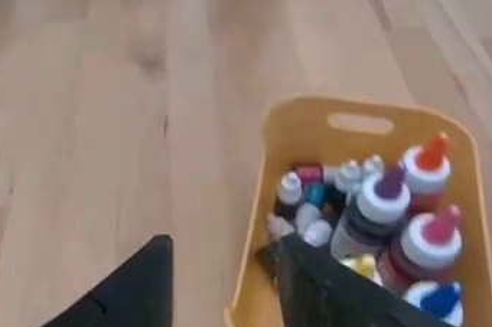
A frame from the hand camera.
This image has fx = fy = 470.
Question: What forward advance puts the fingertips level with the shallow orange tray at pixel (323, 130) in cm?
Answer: approx. 26.3 centimeters

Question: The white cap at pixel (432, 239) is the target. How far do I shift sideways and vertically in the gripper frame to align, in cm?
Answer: right 12.6 centimeters; down 5.7 centimeters

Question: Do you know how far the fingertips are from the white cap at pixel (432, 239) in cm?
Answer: approx. 19.1 centimeters

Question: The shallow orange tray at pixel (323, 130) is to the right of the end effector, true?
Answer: yes

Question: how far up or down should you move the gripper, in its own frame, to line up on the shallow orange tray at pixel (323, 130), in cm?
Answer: down 2.8 centimeters

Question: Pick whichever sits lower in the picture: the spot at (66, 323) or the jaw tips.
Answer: the spot at (66, 323)

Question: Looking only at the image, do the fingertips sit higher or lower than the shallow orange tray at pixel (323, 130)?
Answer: lower

